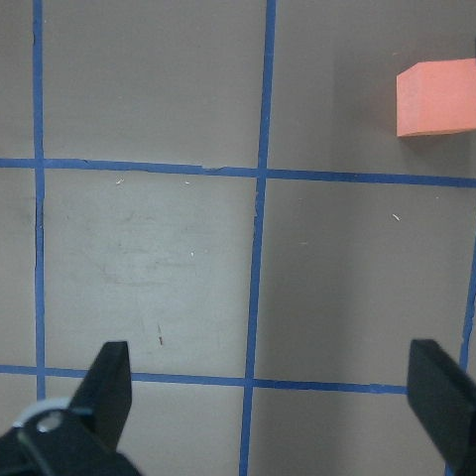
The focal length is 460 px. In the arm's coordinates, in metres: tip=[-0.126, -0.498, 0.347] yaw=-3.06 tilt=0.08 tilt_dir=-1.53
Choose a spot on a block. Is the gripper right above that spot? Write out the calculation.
Block: pixel (439, 101)
Spot straight below the gripper: (252, 233)
Gap right in the image ≈ 0.173 m
Gap up in the image ≈ 0.125 m
Image right, in the arm's axes = (cos(yaw), sin(yaw)) = (cos(-3.06), sin(-3.06)) = (-0.997, -0.082)
Image up, in the arm's axes = (-sin(yaw), cos(yaw)) = (0.082, -0.997)
Move = gap right × image right + gap up × image up = 0.173 × (-0.997, -0.082) + 0.125 × (0.082, -0.997) = (-0.162, -0.139) m
New position = tip + move = (-0.126, -0.498) + (-0.162, -0.139) = (-0.288, -0.637) m
Distance to move = √((-0.162)² + (-0.139)²) = 0.213 m
Lined up (within 0.02 m)? 0.213 ≥ 0.02, so no
